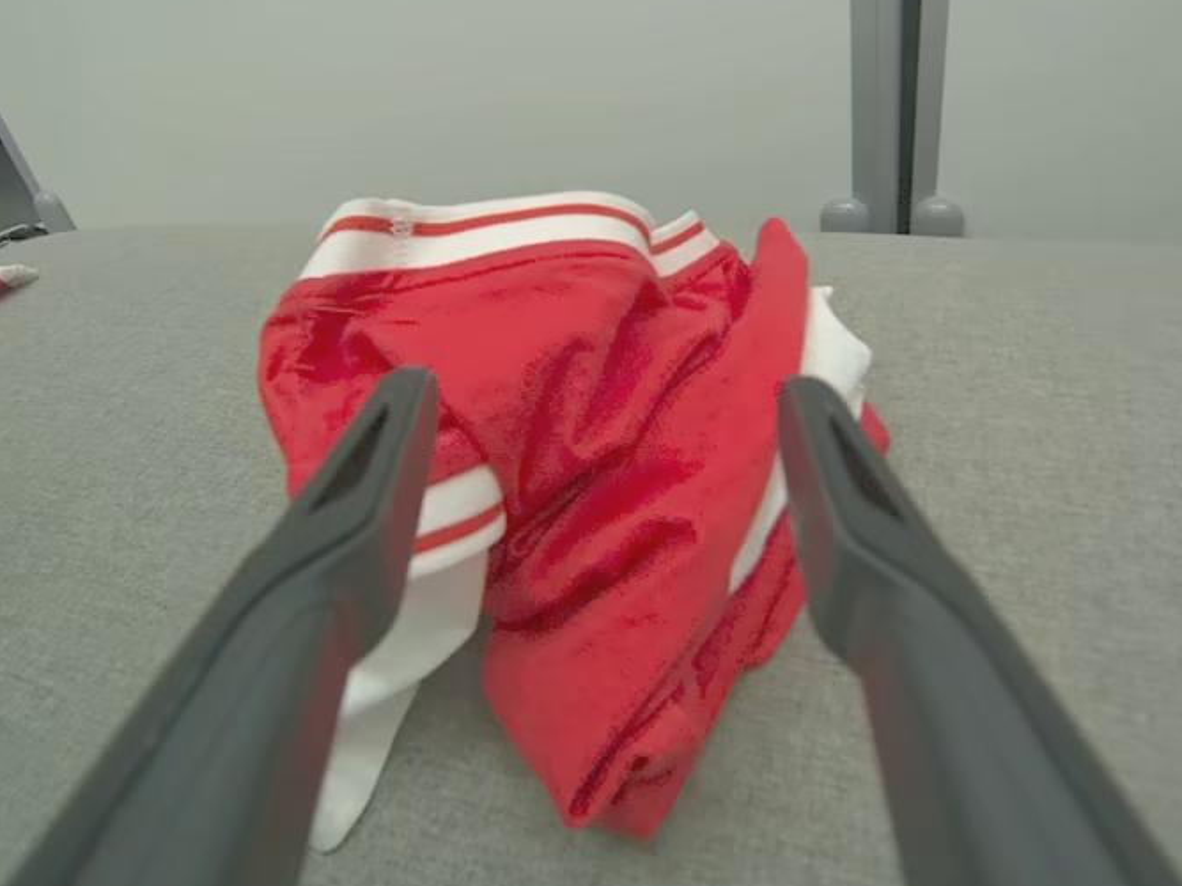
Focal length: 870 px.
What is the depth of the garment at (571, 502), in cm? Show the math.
True size: about 13.7 cm
Edge pixels: (556, 193), (588, 826)
Size in the image = sqrt((588 - 556)^2 + (826 - 193)^2) = 634 px
Distance = focal length * true size / size in the image = 870 * 13.7 / 634 = 18.8 cm
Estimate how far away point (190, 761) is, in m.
0.059
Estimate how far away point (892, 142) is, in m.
0.672
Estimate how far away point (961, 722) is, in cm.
6.6
